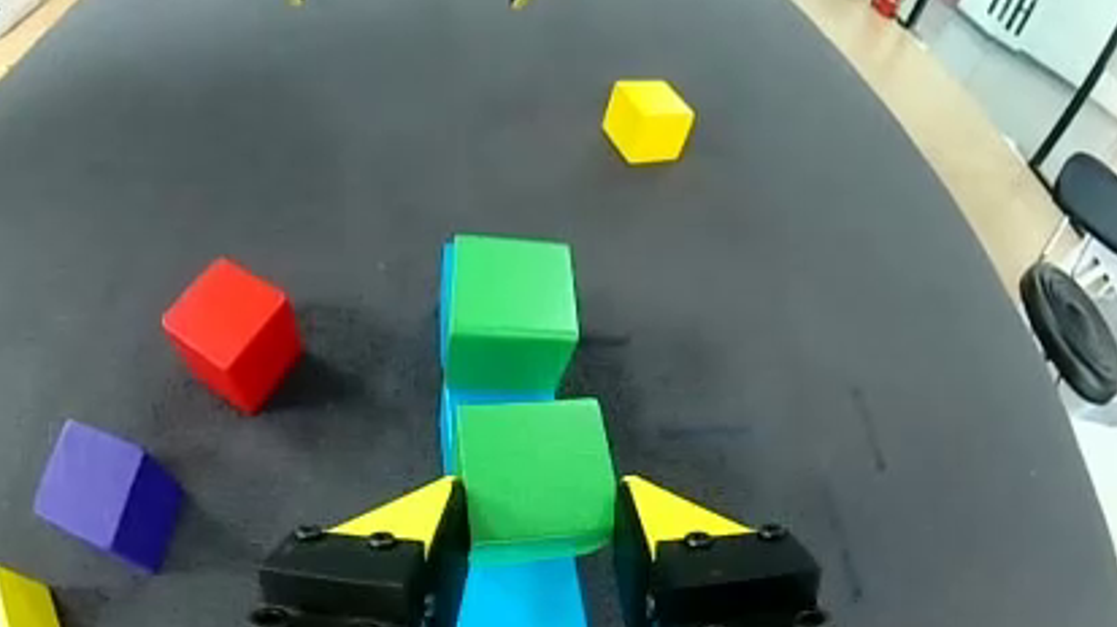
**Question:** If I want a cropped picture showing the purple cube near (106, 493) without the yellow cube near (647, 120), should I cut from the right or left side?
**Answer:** right

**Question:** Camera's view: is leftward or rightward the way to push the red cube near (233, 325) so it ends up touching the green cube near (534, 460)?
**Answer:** rightward

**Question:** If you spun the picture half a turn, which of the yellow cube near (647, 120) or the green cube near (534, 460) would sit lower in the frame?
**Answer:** the yellow cube

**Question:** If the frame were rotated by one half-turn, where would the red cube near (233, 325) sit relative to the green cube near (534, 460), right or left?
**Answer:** right

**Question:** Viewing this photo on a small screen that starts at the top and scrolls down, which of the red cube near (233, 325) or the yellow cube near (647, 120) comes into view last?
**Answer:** the red cube

